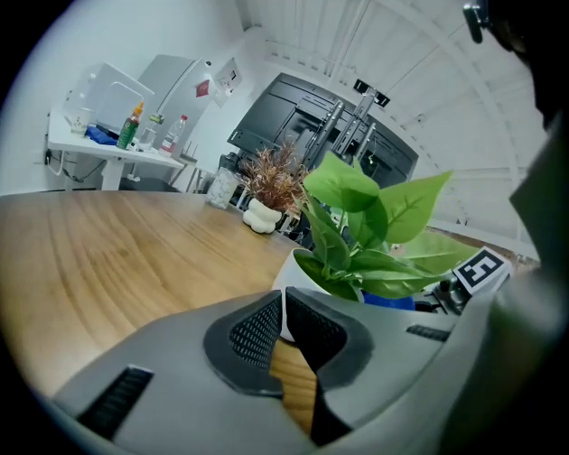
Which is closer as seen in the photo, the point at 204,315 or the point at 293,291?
the point at 204,315

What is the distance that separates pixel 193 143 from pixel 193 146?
0.132 ft

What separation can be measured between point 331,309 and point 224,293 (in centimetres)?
12.9

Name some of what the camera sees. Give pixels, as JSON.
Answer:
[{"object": "flower pot", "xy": [290, 276]}]

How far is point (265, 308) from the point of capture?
81 mm

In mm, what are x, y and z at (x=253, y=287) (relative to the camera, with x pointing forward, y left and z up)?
(185, 45, -87)

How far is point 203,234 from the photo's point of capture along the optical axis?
0.758 feet

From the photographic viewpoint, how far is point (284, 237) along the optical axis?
513 mm

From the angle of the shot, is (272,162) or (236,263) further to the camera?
(272,162)

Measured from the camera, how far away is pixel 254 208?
387 millimetres

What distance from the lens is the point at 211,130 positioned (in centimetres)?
168.9

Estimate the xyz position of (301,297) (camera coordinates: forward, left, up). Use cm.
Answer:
(8.9, -1.2, -4.9)

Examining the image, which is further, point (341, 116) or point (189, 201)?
point (341, 116)

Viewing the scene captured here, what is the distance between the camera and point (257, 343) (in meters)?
0.069

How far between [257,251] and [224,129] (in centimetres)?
254.9

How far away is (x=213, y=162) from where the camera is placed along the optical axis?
2.188 meters

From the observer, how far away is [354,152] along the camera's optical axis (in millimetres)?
670

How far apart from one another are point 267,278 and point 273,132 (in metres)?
0.861
